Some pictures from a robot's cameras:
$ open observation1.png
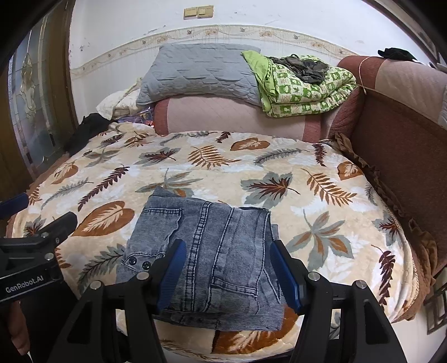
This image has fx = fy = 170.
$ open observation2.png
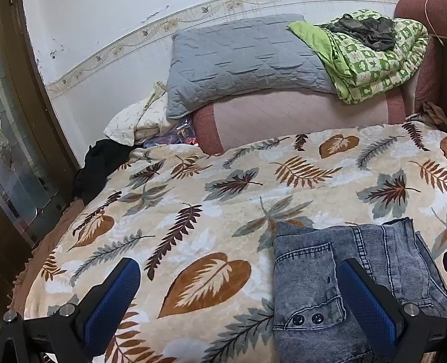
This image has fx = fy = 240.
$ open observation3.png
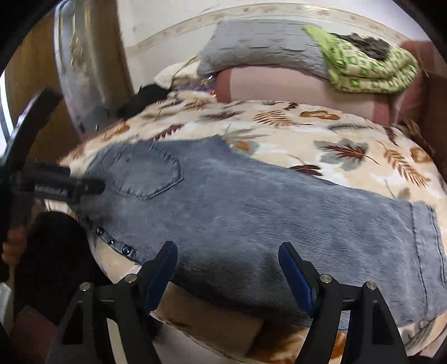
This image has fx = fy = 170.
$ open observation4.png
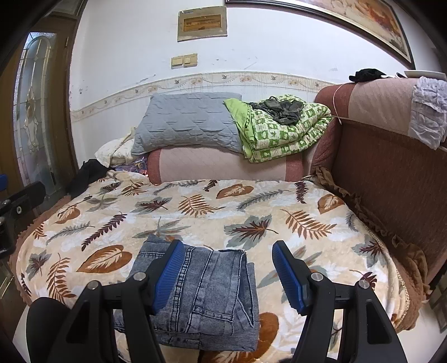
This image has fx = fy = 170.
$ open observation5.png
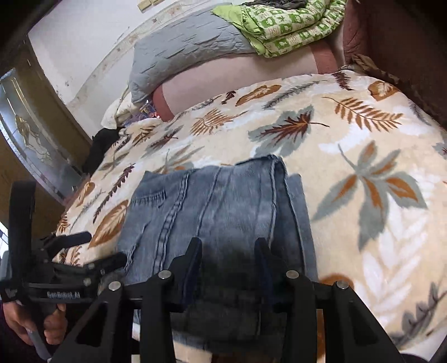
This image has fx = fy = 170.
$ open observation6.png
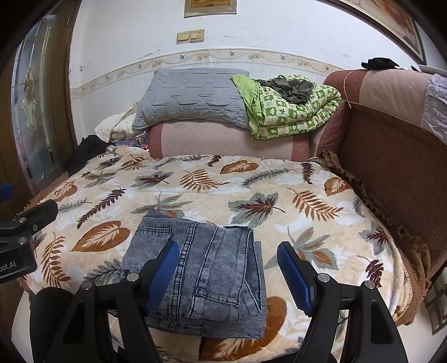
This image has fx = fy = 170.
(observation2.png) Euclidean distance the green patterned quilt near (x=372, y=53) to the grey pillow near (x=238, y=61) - 446 mm
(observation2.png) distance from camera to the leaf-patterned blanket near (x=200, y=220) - 518 mm
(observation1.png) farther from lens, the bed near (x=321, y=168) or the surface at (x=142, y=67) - the surface at (x=142, y=67)
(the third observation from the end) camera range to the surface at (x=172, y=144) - 809 mm
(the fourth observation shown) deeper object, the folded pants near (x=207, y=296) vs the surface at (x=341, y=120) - the surface at (x=341, y=120)
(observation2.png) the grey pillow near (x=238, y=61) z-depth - 725 mm
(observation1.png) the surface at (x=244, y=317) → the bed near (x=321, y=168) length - 515 mm
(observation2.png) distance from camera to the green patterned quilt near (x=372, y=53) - 539 mm
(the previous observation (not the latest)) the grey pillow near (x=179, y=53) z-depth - 472 mm
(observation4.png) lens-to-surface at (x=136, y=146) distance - 805 mm
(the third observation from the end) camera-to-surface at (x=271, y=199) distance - 634 mm
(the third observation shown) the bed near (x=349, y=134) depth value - 342 mm
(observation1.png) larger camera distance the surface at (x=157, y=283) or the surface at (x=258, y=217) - the surface at (x=258, y=217)
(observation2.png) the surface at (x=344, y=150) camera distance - 604 mm
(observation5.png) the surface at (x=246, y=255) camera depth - 132 mm
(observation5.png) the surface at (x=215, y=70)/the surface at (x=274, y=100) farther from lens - the surface at (x=215, y=70)
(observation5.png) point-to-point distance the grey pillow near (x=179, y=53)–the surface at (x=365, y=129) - 669 mm
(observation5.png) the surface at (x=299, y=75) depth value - 464 mm
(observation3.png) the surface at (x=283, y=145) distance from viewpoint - 320 mm
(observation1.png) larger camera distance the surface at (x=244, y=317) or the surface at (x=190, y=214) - the surface at (x=190, y=214)
